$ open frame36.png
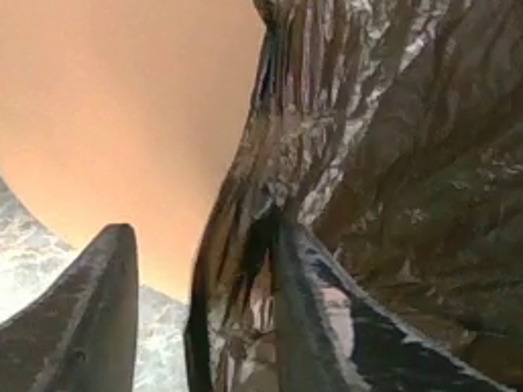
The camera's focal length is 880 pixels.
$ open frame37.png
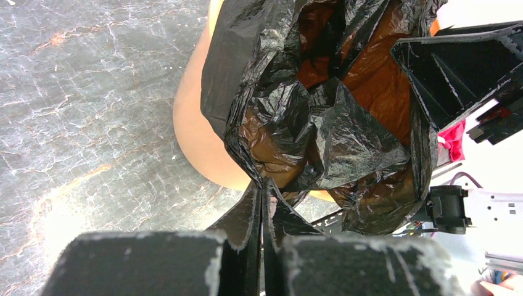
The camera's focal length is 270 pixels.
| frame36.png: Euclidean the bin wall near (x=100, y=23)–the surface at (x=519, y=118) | 10.2 cm |
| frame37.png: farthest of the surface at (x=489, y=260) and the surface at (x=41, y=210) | the surface at (x=489, y=260) |
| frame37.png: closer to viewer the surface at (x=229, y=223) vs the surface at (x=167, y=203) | the surface at (x=229, y=223) |
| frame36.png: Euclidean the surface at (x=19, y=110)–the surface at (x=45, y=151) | 1.3 cm |
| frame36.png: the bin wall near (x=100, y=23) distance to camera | 19.3 cm |
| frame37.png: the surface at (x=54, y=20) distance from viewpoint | 32.5 cm |
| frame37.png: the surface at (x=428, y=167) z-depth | 17.8 cm |
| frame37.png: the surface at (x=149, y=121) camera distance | 36.3 cm |
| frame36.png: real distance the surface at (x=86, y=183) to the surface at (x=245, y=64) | 7.3 cm |
